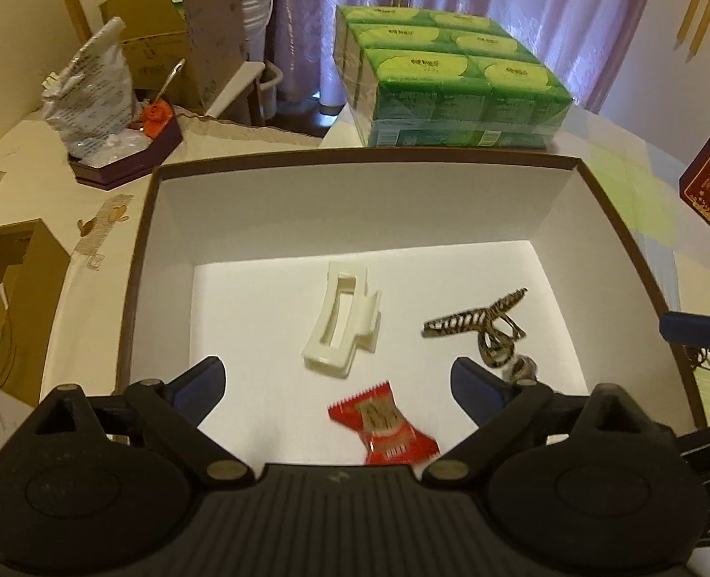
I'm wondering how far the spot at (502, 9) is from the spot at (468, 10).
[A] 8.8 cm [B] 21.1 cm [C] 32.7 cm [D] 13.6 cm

[D]

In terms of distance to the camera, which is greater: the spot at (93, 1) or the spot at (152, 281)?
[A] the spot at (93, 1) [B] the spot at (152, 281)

[A]

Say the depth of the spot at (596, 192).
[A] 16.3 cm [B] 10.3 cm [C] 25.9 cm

[C]

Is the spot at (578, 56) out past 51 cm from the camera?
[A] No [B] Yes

[B]

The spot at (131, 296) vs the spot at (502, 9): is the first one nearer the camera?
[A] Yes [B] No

[A]

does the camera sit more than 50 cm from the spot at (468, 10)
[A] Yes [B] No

[A]

